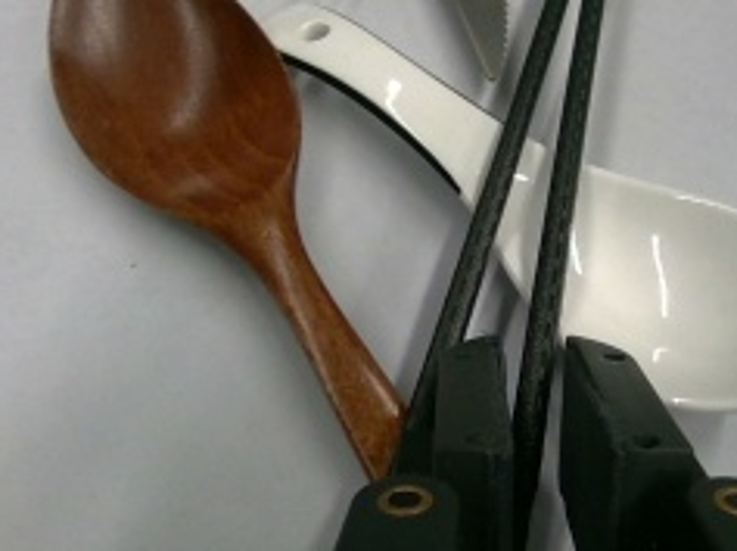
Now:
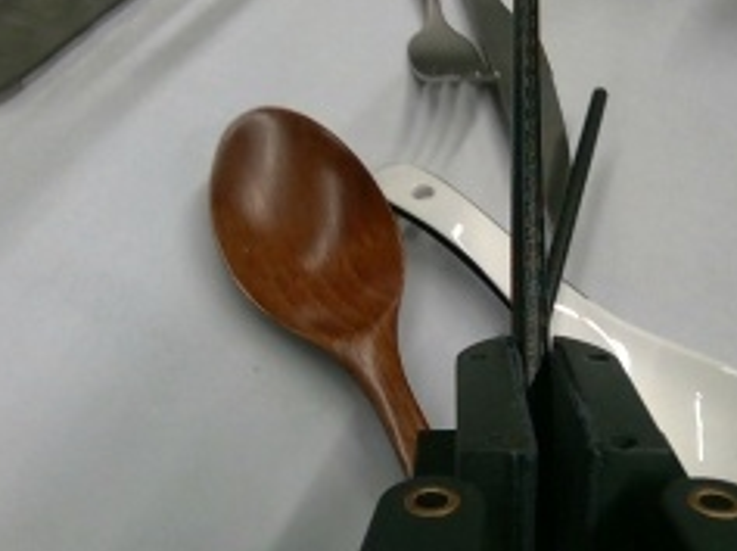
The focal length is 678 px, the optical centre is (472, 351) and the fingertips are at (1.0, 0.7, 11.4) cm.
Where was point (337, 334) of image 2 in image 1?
[219, 208]
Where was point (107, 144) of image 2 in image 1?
out of view
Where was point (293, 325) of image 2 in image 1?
[165, 203]
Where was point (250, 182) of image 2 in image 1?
[104, 43]
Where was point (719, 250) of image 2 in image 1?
[695, 72]
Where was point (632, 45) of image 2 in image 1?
out of view
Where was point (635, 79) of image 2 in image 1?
out of view
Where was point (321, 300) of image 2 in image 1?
[204, 173]
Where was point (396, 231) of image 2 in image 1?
[291, 85]
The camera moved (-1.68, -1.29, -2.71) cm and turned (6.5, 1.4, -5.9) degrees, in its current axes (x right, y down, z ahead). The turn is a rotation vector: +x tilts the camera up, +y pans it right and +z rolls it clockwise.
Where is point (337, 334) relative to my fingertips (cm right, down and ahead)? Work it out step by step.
Same point in image 1: (219, 208)
Lens distortion: small
With the camera's turn undone = (219, 208) rotated by (-6.5, -1.4, 5.9) degrees = (217, 260)
Shift in x = 217 - 337 = -120 px
Pixels from centre = 217 - 472 = -255 px
Depth = (focal length * move right - pixels from centre * move ahead) / shift = (678 * (-1.68) - (-255) * (-2.71)) / (-120) = (-1139.04 - 691.05) / (-120) = -1830.09 / (-120) = 15.3 cm
Right of the camera = (x - centre x) * depth / focal length = (337 - 472) * 15.3 / 678 = -3.0 cm
Down from the camera = (y - centre y) * depth / focal length = (334 - 351) * 15.3 / 678 = -0.4 cm
Offset = (right, down, depth) - fingertips = (-3.0, -0.4, 15.3) - (1.0, 0.7, 11.4) = (-4.0, -1.1, 3.9) cm
Would closing now pinch that exact spot? no
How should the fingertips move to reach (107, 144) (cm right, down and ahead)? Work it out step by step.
Same point in image 1: out of view, so can't triangulate
Depth by eye ≈ 18.2 cm
Right of the camera = (x - centre x) * depth / focal length = (107 - 472) * 18.2 / 678 = -9.8 cm
Down from the camera = (y - centre y) * depth / focal length = (144 - 351) * 18.2 / 678 = -5.6 cm
Offset = (right, down, depth) - fingertips = (-9.8, -5.6, 18.2) - (1.0, 0.7, 11.4) = (-10.8, -6.3, 6.8) cm
Would closing now pinch that exact spot? no
